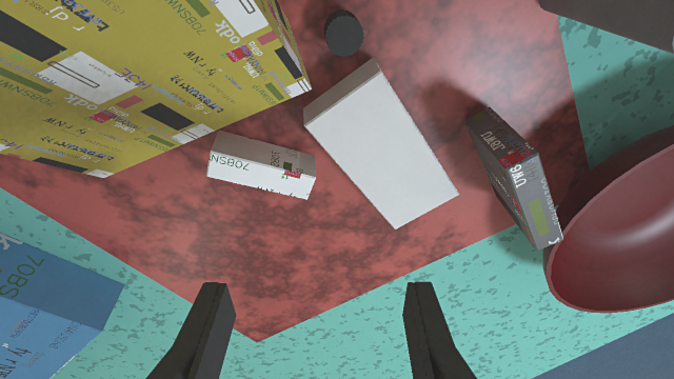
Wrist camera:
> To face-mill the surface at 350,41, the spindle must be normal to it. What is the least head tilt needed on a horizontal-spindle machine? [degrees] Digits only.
90
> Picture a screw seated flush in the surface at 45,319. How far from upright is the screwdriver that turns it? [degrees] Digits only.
1
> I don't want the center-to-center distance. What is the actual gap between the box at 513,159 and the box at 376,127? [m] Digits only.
0.02
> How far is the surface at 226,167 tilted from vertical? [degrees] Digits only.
90
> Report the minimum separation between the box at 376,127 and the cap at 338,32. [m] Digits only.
0.01
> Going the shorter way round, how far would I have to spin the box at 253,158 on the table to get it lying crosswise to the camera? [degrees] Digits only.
20
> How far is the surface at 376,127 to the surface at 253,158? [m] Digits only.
0.06
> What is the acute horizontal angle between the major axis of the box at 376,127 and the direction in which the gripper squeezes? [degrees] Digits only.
55
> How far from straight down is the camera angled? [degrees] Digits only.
37
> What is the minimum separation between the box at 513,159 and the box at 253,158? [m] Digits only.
0.09
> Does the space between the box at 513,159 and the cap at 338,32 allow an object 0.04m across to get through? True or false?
true
